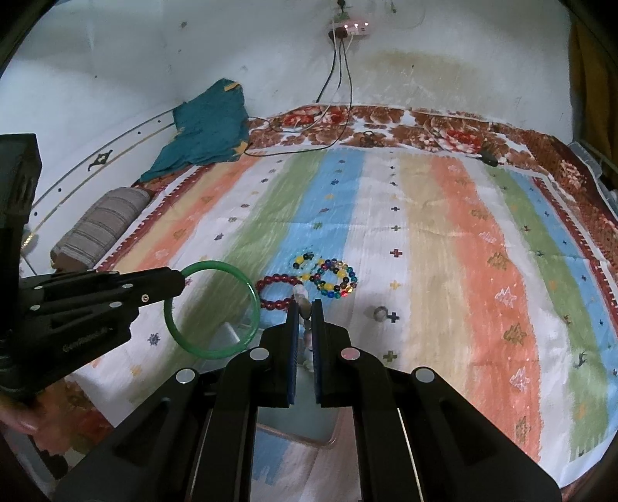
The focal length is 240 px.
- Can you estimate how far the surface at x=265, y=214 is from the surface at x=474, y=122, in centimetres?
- 93.7 centimetres.
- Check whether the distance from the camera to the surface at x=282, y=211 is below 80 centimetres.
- Yes.
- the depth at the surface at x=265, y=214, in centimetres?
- 49.1 centimetres.
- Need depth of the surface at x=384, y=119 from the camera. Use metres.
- 0.806 metres.
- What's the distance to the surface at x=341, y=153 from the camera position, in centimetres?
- 67.8 centimetres.
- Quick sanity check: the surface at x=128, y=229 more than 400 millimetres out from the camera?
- Yes.
